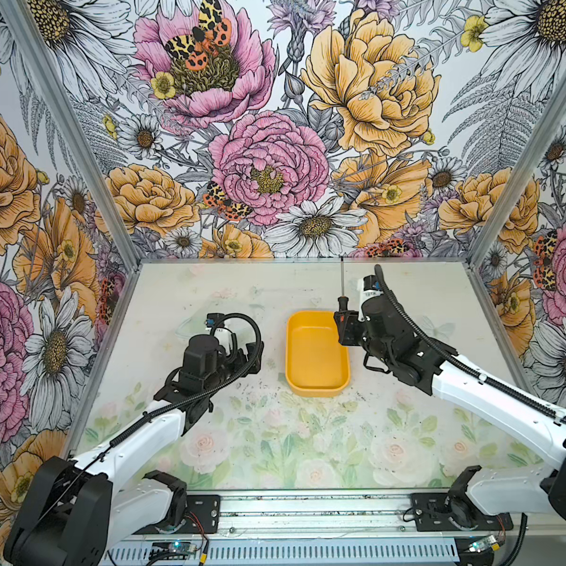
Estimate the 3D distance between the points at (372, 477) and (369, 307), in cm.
43.4
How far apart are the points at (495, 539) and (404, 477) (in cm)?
19.6
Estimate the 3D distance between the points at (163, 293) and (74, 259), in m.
0.27
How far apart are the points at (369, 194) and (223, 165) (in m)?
0.44
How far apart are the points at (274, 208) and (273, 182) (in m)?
0.09
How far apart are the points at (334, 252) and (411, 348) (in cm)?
70.5
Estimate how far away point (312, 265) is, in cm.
124.4
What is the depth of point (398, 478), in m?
0.80
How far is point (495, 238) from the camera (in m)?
1.17
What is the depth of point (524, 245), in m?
1.02
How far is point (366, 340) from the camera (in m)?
0.68
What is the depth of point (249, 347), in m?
0.78
